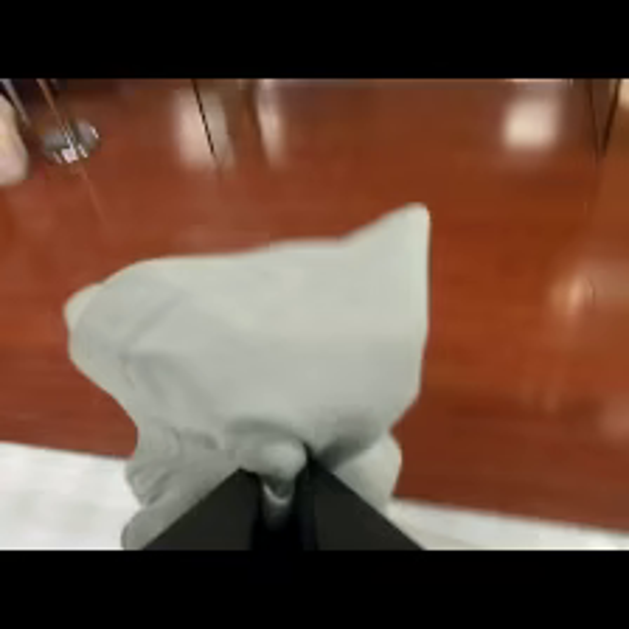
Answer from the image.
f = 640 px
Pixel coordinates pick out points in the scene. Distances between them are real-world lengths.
Point x=116, y=492 and point x=74, y=523 are 5.4 cm apart.
From point x=57, y=526 to point x=85, y=523 it is 3.2 cm.
The camera depth at point x=85, y=523 is 69.4 cm.
Seen from the camera, point x=57, y=526 lies at a depth of 69.7 cm.
In this image, the depth of point x=116, y=492 is roughly 70.8 cm.
The camera is separated from point x=74, y=523 by 69.6 cm.
